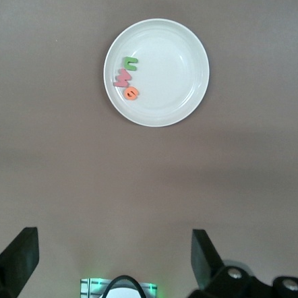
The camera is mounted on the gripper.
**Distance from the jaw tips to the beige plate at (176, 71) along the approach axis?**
About 36.0 cm, forward only.

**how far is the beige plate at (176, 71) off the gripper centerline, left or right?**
Maybe 9.6 cm to the right.

